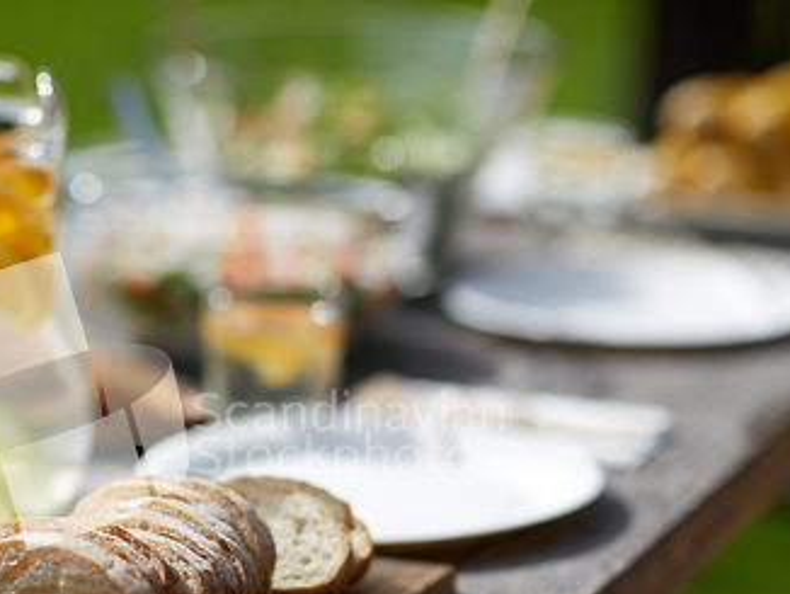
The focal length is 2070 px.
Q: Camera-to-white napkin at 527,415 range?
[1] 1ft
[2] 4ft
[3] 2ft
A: 2
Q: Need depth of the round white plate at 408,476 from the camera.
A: 4ft.
